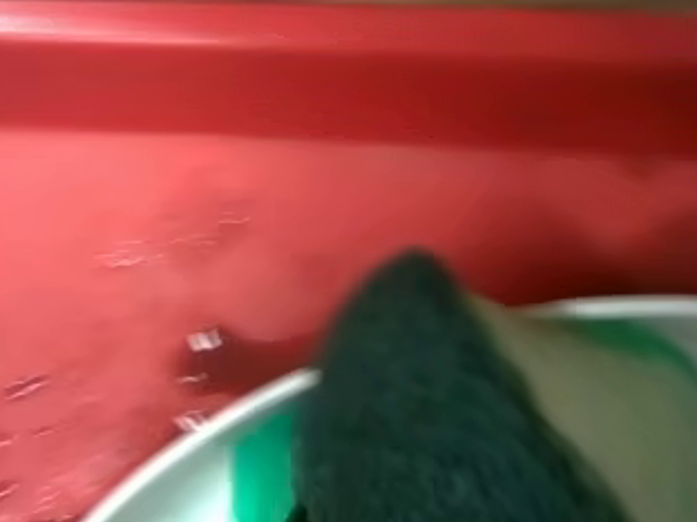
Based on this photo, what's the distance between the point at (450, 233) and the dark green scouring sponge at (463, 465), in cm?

Around 3.0 cm.

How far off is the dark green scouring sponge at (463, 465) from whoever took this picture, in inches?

Around 3.2 in.

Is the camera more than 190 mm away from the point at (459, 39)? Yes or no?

No.

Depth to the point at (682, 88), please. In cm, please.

Around 8.1 cm.

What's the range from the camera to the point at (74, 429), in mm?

Around 107 mm.

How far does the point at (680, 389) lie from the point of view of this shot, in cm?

Around 8.9 cm.

